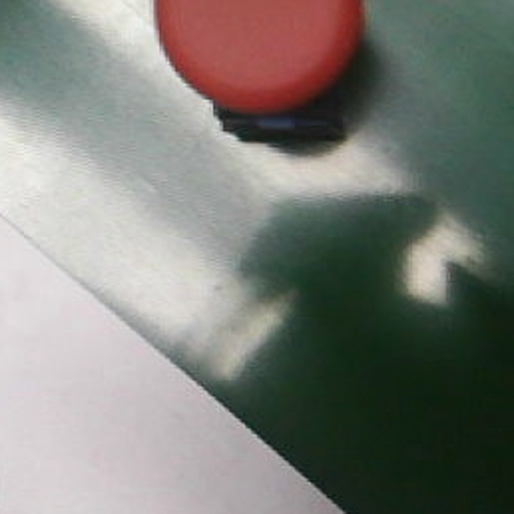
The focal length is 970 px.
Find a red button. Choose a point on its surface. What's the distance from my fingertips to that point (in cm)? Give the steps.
Where the fingertips would meet: pixel (307, 449), depth ~ 11.7 cm
Red button: pixel (261, 10), depth ~ 17.3 cm
Ahead = object depth - fingertip depth = 17.3 - 11.7 = 5.6 cm
Right of the fingertips ~ -0.8 cm
Down from the fingertips ~ -6.2 cm
Distance = sqrt(ahead**2 + right**2 + down**2) = sqrt(5.6**2 + (-0.8)**2 + (-6.2)**2) = 8.4 cm
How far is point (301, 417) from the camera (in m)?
0.238
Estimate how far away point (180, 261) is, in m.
0.241
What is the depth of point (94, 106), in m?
0.244
